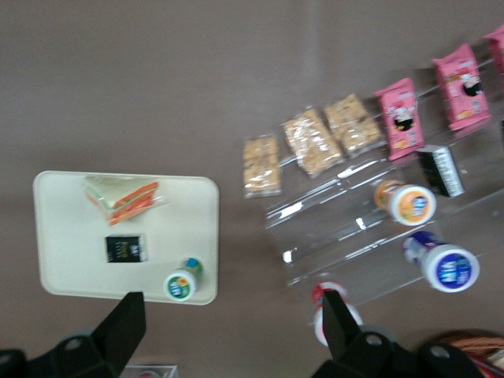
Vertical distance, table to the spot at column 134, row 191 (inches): 2.4
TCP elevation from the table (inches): 17.2
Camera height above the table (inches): 22.9
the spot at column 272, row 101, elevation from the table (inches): 0.0
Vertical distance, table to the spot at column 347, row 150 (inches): 2.1
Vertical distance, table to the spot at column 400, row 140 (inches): 2.6
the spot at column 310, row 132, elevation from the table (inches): 1.4
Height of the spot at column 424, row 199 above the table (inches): 6.7
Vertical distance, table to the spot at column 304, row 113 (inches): 1.0
